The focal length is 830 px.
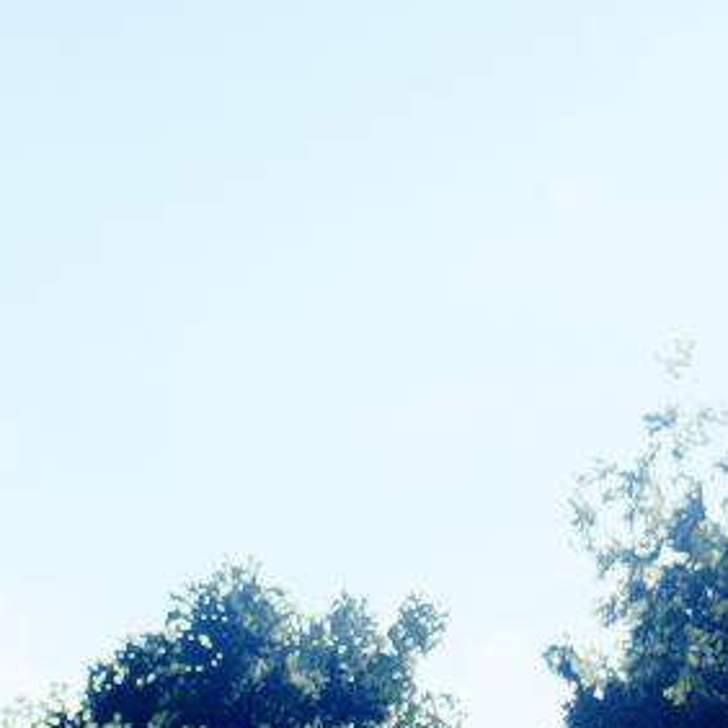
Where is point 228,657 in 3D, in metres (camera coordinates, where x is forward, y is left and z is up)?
(59.13, 7.64, -18.49)

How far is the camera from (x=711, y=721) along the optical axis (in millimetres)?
76446

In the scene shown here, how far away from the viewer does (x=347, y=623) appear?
64.3m

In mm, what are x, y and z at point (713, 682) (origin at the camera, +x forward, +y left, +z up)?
(72880, -31548, -28045)

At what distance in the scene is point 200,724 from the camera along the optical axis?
5587 cm

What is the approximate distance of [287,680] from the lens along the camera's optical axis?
56.2 meters

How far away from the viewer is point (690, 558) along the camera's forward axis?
105 feet

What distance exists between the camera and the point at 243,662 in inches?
2344

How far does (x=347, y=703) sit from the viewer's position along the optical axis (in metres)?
56.6

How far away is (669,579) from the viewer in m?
32.8

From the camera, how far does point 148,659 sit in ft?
203
